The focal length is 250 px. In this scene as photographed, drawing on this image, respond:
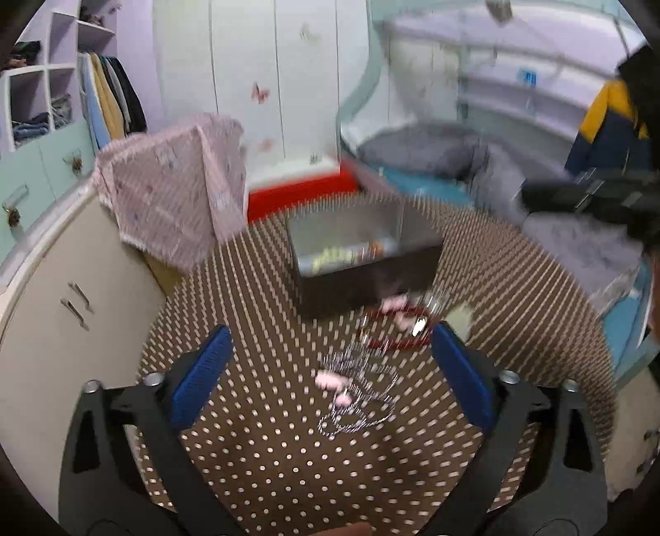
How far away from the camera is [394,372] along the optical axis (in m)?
0.19

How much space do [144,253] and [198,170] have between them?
1.542ft

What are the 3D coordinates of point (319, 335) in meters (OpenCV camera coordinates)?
(-0.011, 0.075, 0.228)

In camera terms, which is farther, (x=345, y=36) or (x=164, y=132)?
(x=345, y=36)

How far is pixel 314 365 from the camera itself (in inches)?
8.04

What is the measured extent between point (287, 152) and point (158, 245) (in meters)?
1.06

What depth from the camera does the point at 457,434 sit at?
0.14 meters

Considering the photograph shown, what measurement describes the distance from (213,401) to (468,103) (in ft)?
7.79

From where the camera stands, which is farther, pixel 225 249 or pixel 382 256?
pixel 225 249

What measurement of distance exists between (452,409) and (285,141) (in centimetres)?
169.0

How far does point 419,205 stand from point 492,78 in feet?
6.08

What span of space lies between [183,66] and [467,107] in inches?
85.96

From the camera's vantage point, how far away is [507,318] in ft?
0.71

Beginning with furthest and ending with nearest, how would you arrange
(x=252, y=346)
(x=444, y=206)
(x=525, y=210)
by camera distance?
(x=444, y=206) > (x=252, y=346) > (x=525, y=210)

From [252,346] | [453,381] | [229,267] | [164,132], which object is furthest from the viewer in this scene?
[164,132]

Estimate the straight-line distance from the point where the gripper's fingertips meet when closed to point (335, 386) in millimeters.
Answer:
91

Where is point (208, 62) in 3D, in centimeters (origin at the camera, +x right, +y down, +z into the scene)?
(-72.4, -113.8, 104.7)

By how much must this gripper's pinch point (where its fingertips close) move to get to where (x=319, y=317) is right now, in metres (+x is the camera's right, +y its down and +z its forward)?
(-0.011, 0.025, 0.108)

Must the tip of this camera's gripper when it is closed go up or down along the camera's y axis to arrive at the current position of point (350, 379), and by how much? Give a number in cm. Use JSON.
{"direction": "down", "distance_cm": 6.8}

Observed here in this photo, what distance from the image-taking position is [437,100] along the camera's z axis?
1.66 metres

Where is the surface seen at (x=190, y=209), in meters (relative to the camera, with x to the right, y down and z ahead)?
(-0.534, -0.173, 0.851)

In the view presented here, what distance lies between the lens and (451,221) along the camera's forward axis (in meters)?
0.37

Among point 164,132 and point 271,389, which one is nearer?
point 271,389

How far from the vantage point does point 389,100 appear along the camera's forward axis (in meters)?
1.57

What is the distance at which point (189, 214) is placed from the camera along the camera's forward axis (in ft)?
2.82

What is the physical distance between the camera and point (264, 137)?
1.48 metres

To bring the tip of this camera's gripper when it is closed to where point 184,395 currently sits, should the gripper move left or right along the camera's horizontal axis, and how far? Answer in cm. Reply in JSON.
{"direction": "left", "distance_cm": 4.6}
